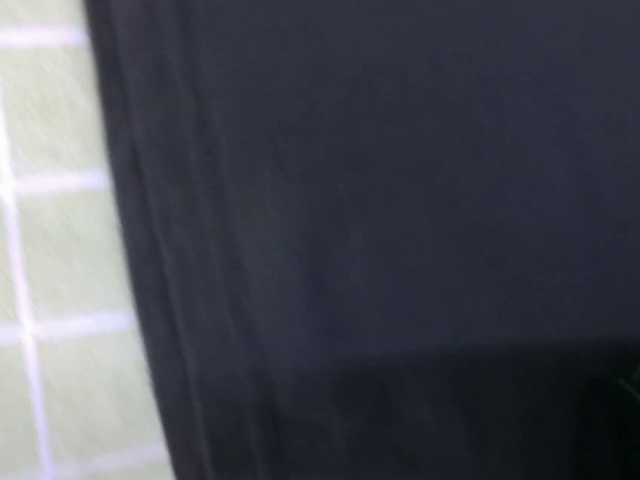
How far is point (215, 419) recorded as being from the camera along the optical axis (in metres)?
0.209

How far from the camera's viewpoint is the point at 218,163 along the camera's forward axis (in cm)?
21.0

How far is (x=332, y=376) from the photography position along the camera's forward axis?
0.216 meters

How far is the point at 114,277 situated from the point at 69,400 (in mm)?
37

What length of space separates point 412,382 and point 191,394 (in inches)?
2.77

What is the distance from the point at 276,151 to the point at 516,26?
3.61 inches

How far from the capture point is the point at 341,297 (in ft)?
0.715

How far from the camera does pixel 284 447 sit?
0.701ft

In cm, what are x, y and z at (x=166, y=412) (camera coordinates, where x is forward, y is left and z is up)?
(20.8, 4.6, -5.1)

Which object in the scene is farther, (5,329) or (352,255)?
(352,255)

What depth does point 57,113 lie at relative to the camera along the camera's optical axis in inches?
7.89

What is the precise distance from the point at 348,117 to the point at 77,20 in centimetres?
8.2

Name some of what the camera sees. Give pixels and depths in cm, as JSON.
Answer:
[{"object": "shirt", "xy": [457, 169], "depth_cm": 22.6}]

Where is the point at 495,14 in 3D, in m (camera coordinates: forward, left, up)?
(0.223, -0.058, 0.074)

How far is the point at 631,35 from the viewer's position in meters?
0.240

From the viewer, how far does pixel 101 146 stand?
0.203 metres

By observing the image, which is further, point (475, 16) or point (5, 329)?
point (475, 16)

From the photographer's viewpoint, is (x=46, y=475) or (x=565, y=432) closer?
(x=46, y=475)
